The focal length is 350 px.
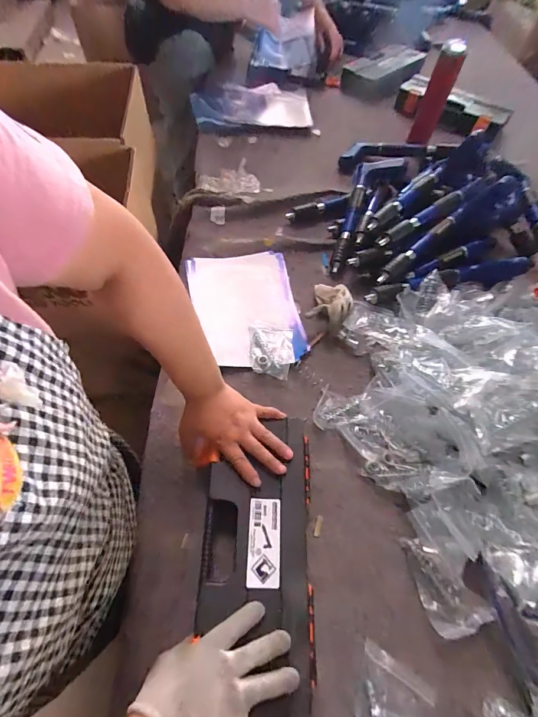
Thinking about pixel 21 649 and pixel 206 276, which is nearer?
pixel 21 649

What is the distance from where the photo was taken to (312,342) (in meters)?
0.668

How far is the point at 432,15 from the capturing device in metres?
1.529

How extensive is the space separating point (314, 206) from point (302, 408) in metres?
0.525

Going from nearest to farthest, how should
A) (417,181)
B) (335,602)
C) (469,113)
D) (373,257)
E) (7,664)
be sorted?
(7,664) < (335,602) < (373,257) < (417,181) < (469,113)

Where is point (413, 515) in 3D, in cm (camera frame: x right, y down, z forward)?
(20.0, 21.7, 48.6)

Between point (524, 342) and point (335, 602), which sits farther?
point (524, 342)

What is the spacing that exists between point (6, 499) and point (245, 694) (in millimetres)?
357

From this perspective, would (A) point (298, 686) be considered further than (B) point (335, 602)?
No

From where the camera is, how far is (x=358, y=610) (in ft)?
1.516

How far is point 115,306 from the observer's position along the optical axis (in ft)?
1.279

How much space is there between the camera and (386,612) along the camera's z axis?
0.461 meters

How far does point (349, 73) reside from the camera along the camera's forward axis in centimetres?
126.0

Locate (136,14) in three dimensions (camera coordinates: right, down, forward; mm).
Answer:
(-551, -1432, 1459)

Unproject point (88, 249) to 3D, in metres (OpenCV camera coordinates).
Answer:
(-0.178, -0.108, 0.345)

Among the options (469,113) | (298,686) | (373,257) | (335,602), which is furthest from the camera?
(469,113)

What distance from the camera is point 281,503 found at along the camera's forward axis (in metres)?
0.475

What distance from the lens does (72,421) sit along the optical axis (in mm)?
239

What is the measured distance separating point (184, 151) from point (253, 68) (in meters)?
0.399

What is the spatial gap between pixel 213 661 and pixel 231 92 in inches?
58.60

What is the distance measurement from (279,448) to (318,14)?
1791 millimetres

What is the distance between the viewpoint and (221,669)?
14.20 inches

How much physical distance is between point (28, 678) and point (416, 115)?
1.414m
